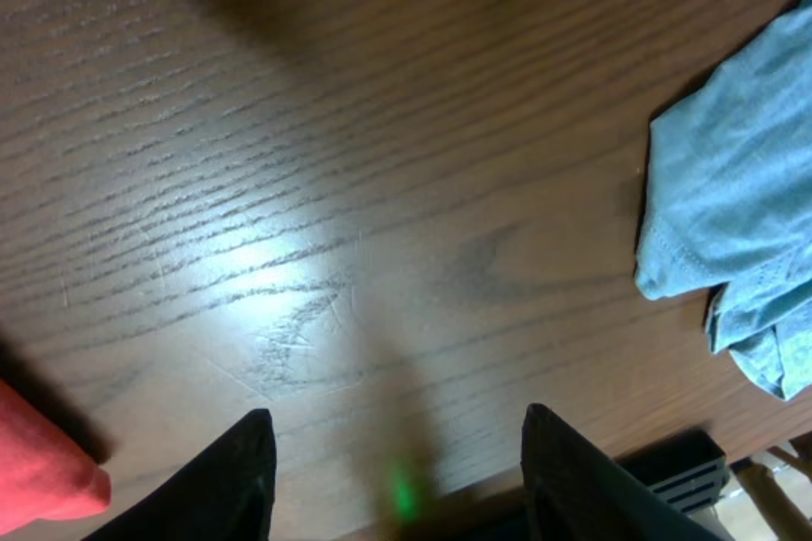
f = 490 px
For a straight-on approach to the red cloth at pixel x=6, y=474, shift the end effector 14.0 cm to the left and 6.8 cm down.
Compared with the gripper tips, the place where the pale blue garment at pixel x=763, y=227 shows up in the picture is higher.
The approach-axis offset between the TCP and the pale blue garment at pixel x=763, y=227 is 12.8 cm.
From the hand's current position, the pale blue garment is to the right.
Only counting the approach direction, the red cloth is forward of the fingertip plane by 5.4 cm.
